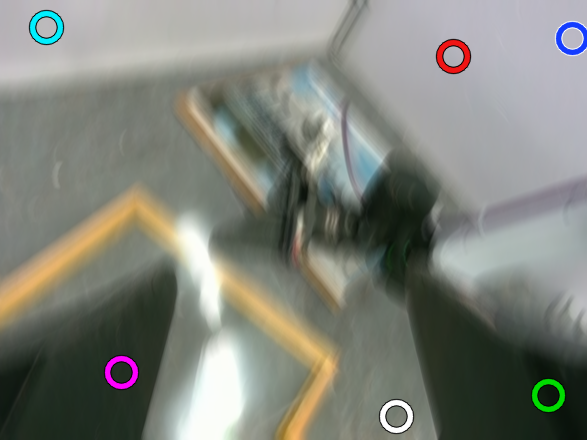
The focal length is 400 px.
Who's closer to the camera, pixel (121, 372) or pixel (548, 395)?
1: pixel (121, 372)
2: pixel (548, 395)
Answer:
2
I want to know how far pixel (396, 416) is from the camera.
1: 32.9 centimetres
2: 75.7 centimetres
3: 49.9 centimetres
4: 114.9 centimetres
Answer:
3
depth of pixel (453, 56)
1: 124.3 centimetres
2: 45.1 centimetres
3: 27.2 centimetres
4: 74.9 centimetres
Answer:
4
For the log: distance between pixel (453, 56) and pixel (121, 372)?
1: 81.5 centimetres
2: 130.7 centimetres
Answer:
1
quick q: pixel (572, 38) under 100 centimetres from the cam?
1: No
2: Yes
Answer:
2
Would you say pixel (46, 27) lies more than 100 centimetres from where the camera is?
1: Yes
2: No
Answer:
2
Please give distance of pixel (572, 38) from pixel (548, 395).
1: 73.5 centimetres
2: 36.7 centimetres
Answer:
1
